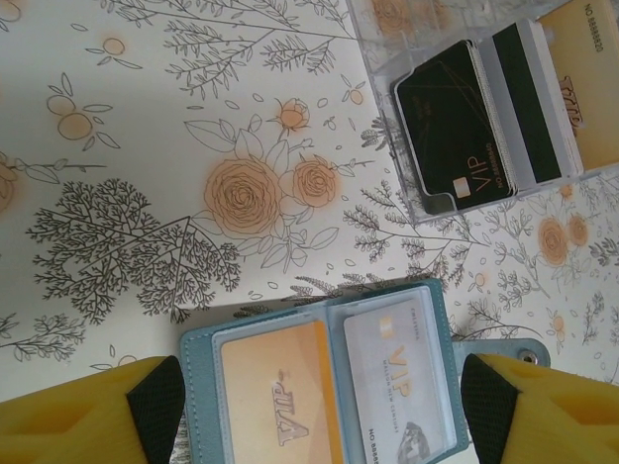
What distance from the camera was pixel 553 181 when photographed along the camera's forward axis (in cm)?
20.4

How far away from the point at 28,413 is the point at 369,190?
0.19 m

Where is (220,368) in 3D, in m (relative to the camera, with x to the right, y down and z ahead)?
(-0.038, 0.058, 0.164)

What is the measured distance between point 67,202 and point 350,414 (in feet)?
0.53

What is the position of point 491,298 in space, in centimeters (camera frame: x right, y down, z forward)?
(12.8, 4.7, 26.8)

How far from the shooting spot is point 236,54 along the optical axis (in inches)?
7.96

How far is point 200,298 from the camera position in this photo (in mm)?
177

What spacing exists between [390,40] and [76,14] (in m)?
0.18

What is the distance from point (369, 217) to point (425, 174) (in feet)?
0.16

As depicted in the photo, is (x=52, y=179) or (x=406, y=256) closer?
(x=52, y=179)

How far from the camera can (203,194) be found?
184 mm

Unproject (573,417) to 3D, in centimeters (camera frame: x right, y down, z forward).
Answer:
(4.8, 3.4, 6.8)

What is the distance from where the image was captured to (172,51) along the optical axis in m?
0.19

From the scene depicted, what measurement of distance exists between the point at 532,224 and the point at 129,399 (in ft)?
1.03

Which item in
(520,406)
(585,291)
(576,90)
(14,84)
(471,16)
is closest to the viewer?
(520,406)

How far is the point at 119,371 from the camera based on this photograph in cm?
8.2

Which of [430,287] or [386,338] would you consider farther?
[430,287]

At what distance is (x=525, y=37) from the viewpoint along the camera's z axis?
199 mm

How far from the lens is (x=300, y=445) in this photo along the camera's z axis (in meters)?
0.18

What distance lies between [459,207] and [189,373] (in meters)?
0.17

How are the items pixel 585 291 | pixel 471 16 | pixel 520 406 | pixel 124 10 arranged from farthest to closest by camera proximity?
pixel 585 291 → pixel 471 16 → pixel 124 10 → pixel 520 406

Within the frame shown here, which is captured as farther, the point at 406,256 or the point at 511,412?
the point at 406,256

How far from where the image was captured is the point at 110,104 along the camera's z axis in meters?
0.17
